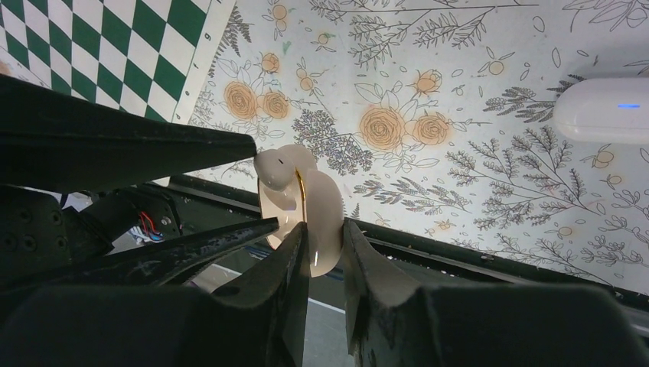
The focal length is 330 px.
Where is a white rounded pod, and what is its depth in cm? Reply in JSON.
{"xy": [604, 111], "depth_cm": 19.8}
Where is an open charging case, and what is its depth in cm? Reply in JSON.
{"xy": [321, 214], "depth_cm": 13.2}
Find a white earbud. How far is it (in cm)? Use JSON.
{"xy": [277, 162], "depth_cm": 14.0}
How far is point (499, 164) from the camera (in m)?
0.263
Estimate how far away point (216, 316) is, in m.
0.042
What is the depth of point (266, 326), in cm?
6.7
